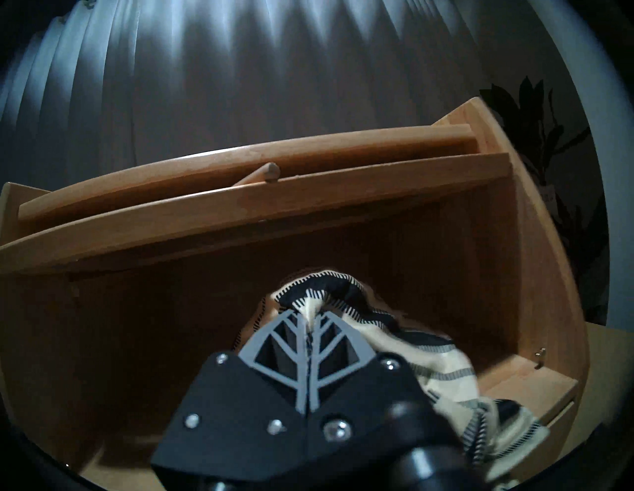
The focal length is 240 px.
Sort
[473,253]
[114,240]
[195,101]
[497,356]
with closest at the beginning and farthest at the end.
[114,240], [497,356], [473,253], [195,101]

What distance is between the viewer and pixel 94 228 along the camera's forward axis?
0.358 ft

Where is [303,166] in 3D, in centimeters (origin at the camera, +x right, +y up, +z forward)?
(-0.7, 5.4, 16.5)

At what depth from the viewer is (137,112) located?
88.8 centimetres

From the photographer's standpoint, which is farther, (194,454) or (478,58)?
(478,58)

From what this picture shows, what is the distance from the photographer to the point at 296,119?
1.005m

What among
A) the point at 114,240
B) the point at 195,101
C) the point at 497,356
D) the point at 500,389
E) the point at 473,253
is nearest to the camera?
the point at 114,240

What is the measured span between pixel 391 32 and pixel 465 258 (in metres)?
1.439

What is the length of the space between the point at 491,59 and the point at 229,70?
1.520m

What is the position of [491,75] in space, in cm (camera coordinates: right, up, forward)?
(107.8, 101.7, 118.9)

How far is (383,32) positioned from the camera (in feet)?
3.540

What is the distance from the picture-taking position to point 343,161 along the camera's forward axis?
0.173 m

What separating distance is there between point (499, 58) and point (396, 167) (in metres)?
1.796

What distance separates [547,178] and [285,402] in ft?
4.532

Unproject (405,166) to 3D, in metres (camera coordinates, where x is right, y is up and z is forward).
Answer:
(0.056, 0.047, 0.142)

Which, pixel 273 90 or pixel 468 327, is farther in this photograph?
pixel 273 90

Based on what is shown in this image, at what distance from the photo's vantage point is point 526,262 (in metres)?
0.164

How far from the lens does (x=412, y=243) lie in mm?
313

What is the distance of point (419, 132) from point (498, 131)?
2.63 inches

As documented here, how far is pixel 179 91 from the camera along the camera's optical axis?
92.9 centimetres

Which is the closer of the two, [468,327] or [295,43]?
[468,327]

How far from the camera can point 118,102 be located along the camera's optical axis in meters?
0.852

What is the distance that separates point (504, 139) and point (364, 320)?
17.8 cm
